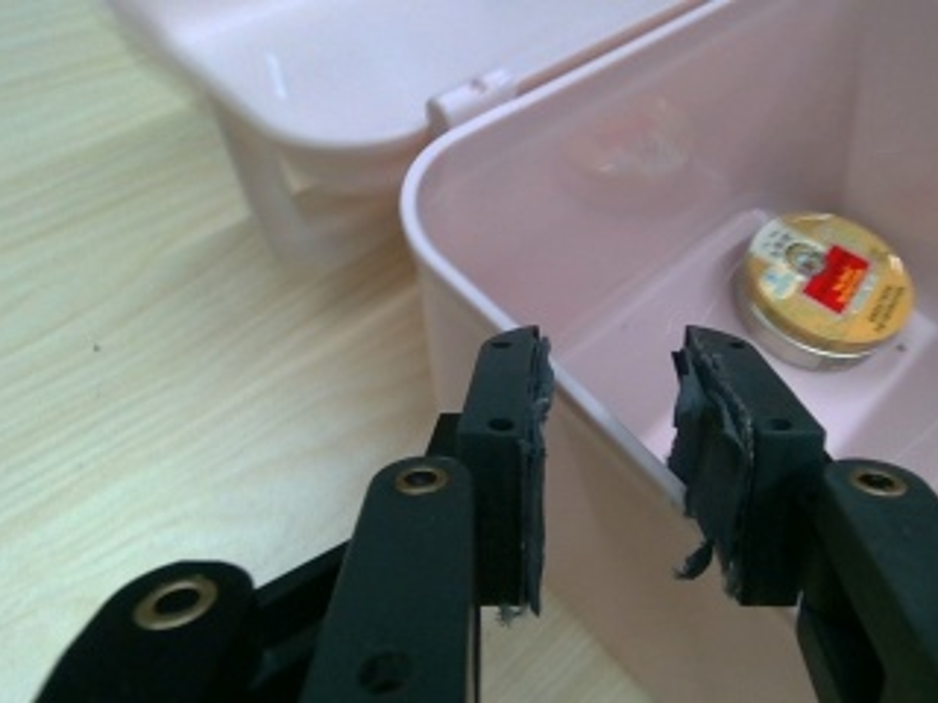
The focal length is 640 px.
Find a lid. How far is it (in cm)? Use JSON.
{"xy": [329, 68], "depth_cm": 20.6}
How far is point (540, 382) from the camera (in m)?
0.091
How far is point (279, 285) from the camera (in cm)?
26.3
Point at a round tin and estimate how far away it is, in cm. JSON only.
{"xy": [825, 285], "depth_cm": 26.1}
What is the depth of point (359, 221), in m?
0.286
